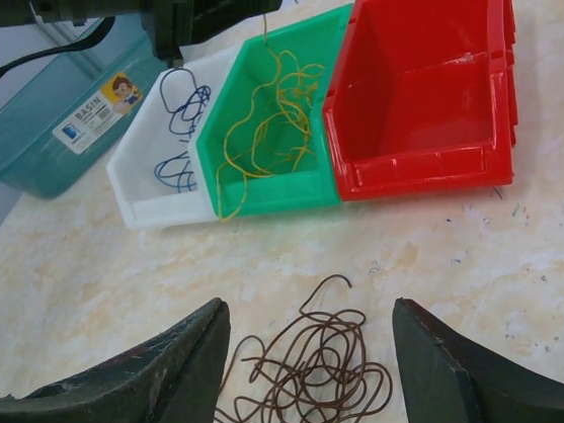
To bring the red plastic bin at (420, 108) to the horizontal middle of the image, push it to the left.
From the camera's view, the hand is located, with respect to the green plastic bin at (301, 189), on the right.
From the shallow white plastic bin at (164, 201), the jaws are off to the right as seen in the photo.
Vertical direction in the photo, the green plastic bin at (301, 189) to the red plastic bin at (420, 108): up.
